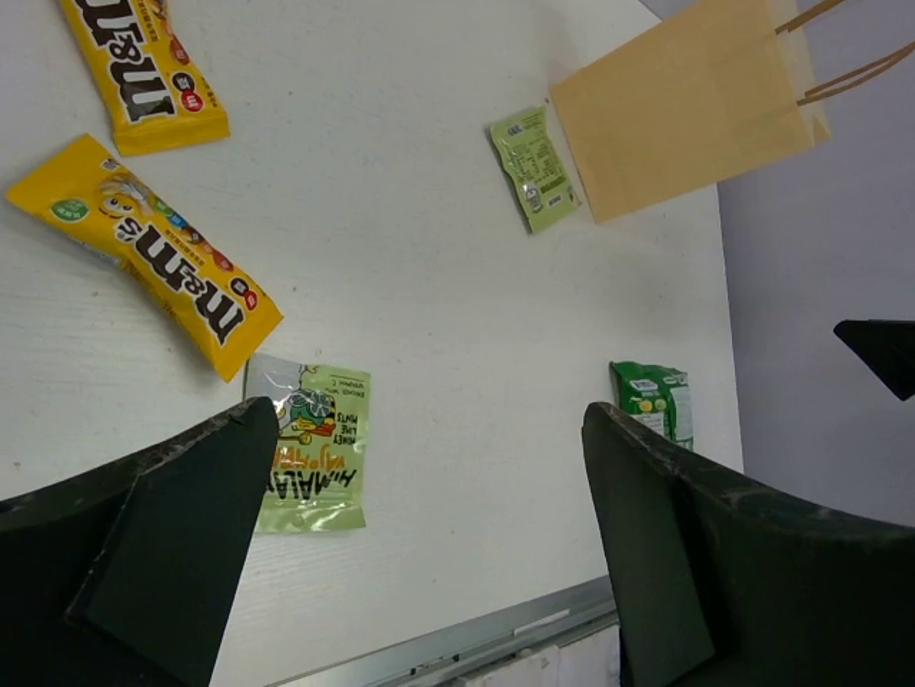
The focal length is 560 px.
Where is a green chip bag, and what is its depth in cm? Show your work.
Position in the image: (312, 494)
Endpoints: (308, 365), (308, 530)
Size in pixels = 530 - 365 = 165 px
Physical size ~ 10.5 cm
Distance = focal length * physical size / size in pixels = 560 * 10.5 / 165 = 35.6 cm
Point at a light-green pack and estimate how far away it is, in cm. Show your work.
Position in the image: (548, 196)
Endpoints: (514, 115), (558, 219)
Size in pixels = sqrt((558 - 514)**2 + (219 - 115)**2) = 113 px
Physical size ~ 10.7 cm
Distance = focal length * physical size / size in pixels = 560 * 10.7 / 113 = 53.0 cm
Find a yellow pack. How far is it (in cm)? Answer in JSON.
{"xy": [80, 192], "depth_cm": 28.3}
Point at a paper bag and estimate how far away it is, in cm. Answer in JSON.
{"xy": [709, 99], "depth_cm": 47.2}
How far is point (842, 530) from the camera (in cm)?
6.3
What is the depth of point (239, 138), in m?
0.360
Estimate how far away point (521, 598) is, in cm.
47.6
